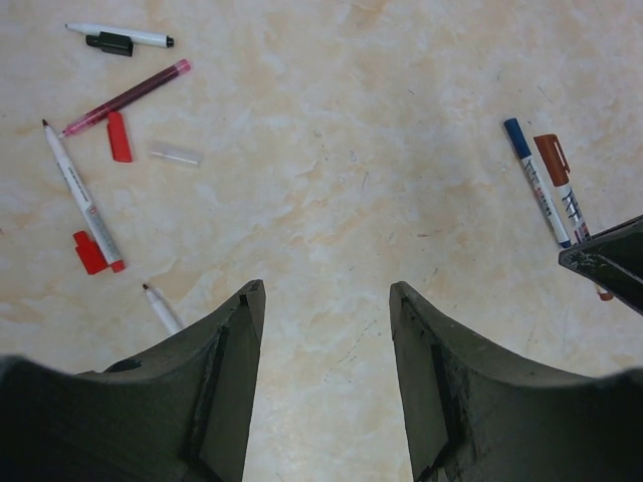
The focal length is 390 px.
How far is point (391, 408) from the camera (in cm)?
34.3
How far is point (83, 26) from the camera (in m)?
0.321
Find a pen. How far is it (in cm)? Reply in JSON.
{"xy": [512, 126], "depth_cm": 38.9}
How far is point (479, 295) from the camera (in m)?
0.371
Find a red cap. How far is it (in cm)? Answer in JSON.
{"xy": [122, 153], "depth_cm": 31.5}
